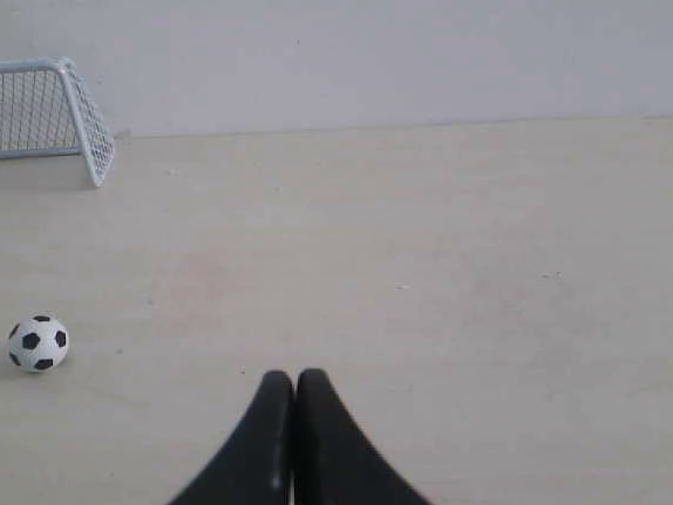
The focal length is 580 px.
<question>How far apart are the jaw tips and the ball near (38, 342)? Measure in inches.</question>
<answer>approx 11.2 inches</answer>
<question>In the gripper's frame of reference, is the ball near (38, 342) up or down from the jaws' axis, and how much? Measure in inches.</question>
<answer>4.0 inches down</answer>
